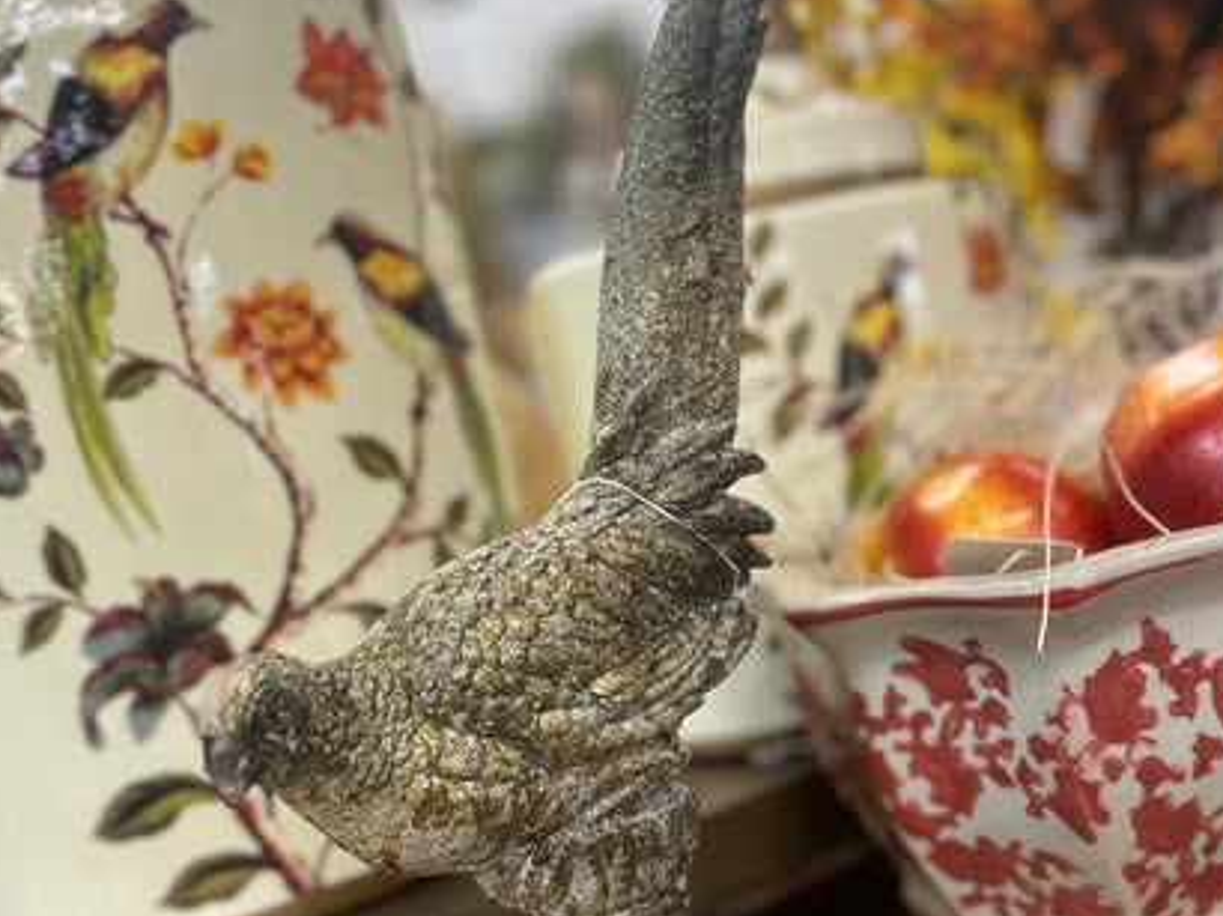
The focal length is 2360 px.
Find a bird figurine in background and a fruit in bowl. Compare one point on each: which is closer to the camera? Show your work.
Bird figurine in background: pixel (601, 714), depth ≈ 55.9 cm
Fruit in bowl: pixel (976, 511), depth ≈ 67.3 cm
Depths: 55.9 < 67.3
Closer: bird figurine in background
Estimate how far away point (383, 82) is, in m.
0.709
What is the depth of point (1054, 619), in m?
0.608
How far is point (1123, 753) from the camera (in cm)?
62.3
